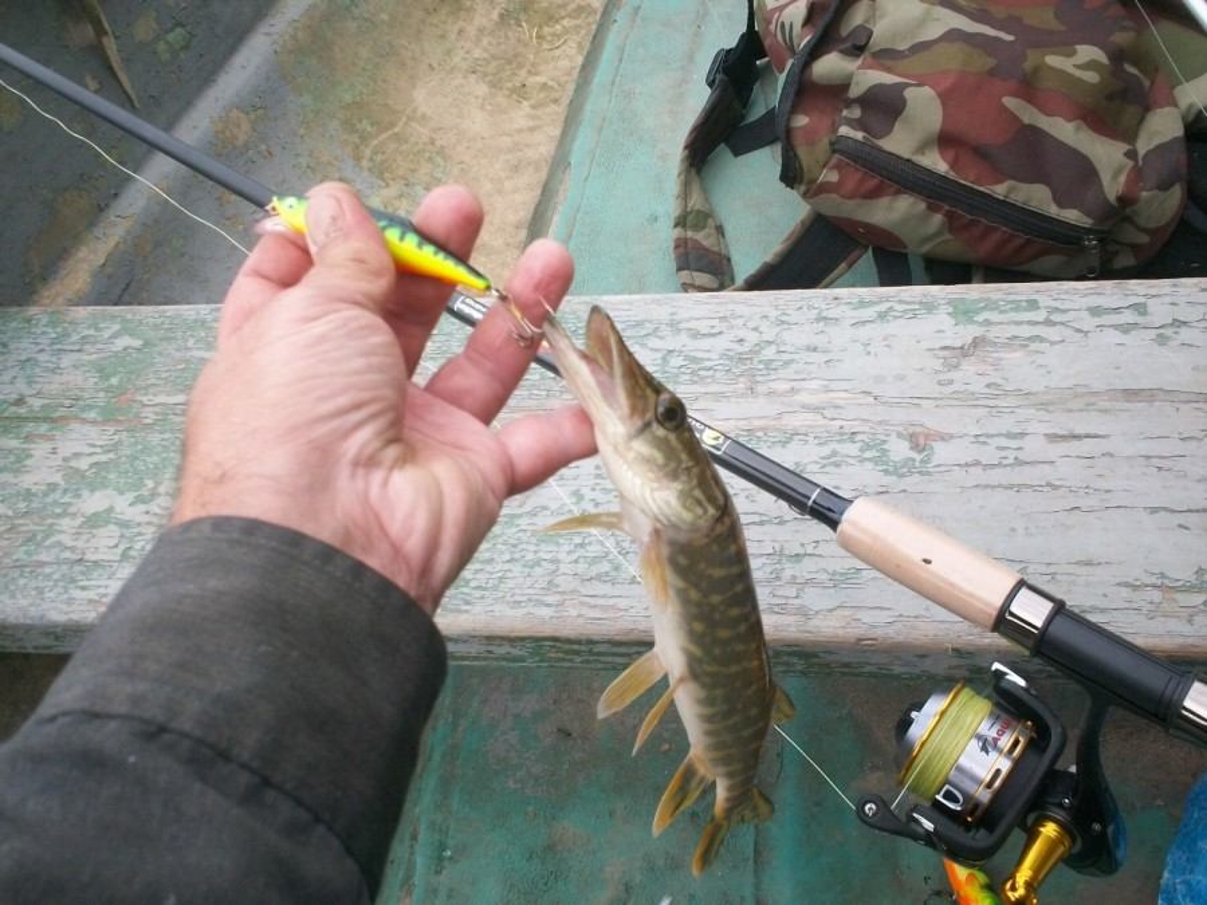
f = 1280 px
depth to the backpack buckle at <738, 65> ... 83.9 cm.
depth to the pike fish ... 48.5 cm.
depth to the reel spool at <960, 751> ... 46.0 cm.
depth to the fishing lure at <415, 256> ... 47.7 cm.
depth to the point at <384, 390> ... 45.0 cm.
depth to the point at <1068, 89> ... 63.9 cm.
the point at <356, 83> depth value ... 103.7 cm.
